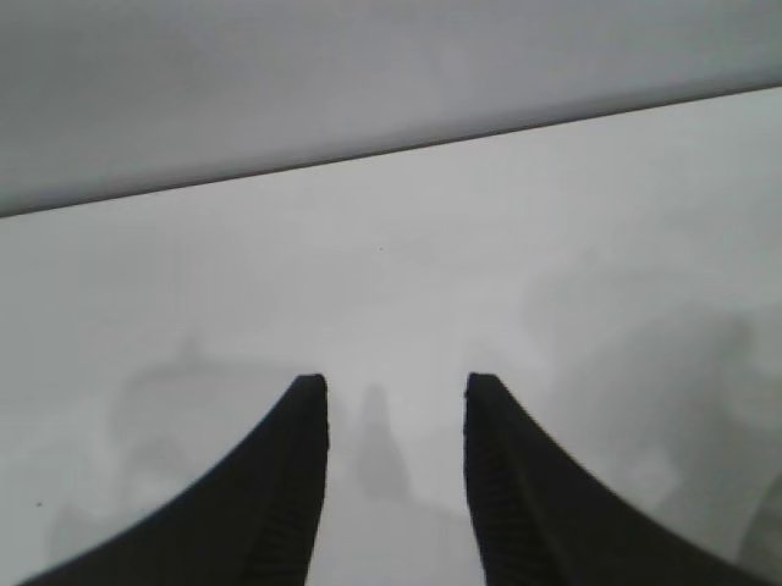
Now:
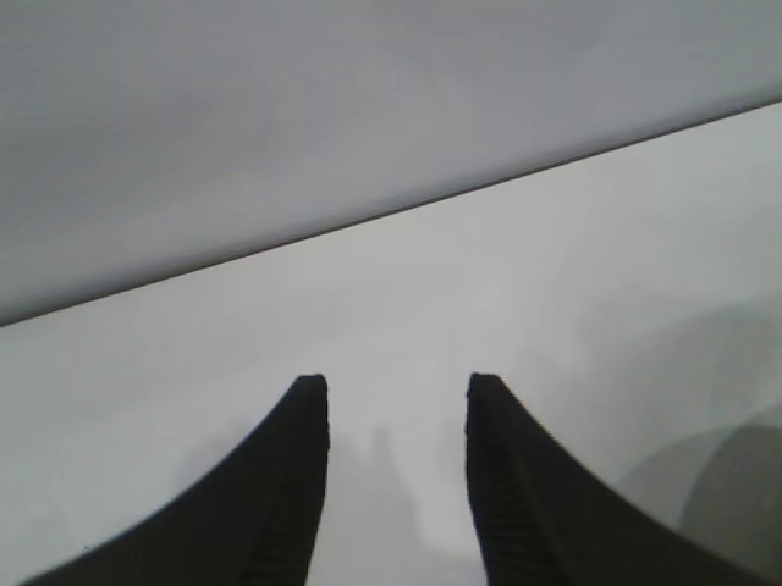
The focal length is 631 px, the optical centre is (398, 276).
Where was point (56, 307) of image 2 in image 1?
[24, 204]
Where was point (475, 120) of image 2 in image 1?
[554, 34]
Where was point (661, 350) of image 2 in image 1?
[729, 334]
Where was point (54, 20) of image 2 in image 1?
out of view
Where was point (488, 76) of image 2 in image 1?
out of view
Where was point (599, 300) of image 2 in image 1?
[663, 269]
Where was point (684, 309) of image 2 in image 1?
[759, 289]
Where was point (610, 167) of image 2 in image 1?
[689, 117]
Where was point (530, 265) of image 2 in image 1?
[589, 219]
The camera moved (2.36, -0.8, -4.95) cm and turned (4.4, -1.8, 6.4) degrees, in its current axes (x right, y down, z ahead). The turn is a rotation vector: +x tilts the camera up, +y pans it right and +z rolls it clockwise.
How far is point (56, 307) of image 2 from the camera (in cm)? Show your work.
Match in image 1: (24, 204)
Lens distortion: small
Corrected for the turn = (24, 204) rotated by (-4.4, 1.8, -6.4) degrees = (49, 294)
Disparity in y = 294 - 307 = -13 px
Pixels from centre = 294 - 276 = 18 px
Depth = (focal length * move down - pixels from centre * move ahead) / disparity = (631 * (-0.8) - 18 * (-4.95)) / (-13) = (-504.8 - (-89.1)) / (-13) = -415.7 / (-13) = 32.0 cm
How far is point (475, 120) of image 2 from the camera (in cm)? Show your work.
Match in image 1: (554, 34)
Lens distortion: small
Corrected for the turn = (554, 34) rotated by (-4.4, 1.8, -6.4) degrees = (546, 70)
Disparity in x = 546 - 475 = 71 px
Pixels from centre = 546 - 398 = 148 px
Depth = (focal length * move right - pixels from centre * move ahead) / disparity = (631 * 2.36 - 148 * (-4.95)) / 71 = (1489.16 - (-732.6)) / 71 = 2221.76 / 71 = 31.3 cm
